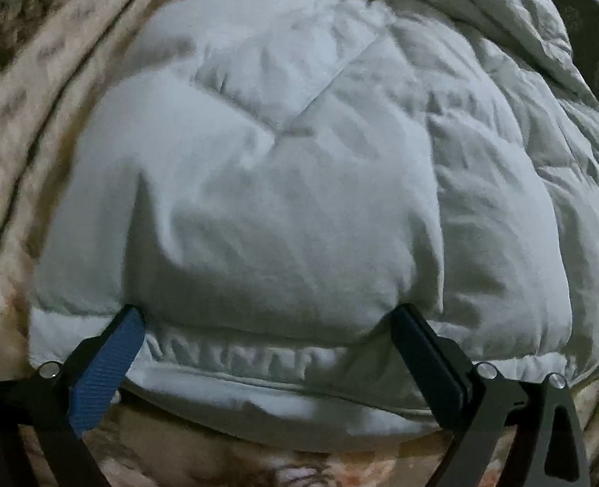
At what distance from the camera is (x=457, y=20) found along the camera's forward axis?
8.18 inches

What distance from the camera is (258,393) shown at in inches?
4.28

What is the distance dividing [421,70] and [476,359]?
0.157 meters

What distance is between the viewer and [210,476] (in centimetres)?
11.2

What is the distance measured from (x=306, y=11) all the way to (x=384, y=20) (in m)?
0.061

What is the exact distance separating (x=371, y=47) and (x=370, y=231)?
0.419 feet

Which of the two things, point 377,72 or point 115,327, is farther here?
point 377,72

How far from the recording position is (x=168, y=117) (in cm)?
10.6

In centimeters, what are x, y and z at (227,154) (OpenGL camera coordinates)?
(-2.7, 3.5, -11.0)

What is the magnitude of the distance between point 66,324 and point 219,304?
72 millimetres

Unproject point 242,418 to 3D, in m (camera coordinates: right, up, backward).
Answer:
(-0.022, -0.075, -0.110)

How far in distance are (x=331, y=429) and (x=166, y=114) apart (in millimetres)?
148

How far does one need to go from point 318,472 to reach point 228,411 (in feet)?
0.207

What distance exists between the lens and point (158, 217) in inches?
3.80

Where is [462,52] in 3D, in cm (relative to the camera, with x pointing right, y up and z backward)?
(13.5, 14.6, -17.5)

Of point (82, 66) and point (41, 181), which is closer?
point (41, 181)

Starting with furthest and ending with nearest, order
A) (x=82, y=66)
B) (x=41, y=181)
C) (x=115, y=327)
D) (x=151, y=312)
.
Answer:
(x=82, y=66), (x=41, y=181), (x=151, y=312), (x=115, y=327)

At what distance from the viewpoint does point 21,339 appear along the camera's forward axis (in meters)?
0.125

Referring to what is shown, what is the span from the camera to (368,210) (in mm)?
109

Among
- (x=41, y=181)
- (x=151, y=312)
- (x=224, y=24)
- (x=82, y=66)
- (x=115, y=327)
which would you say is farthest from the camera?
(x=82, y=66)

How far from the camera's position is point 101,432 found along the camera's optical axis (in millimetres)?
111

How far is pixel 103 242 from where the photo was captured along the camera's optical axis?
3.84 inches

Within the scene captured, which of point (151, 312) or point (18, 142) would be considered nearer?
point (151, 312)
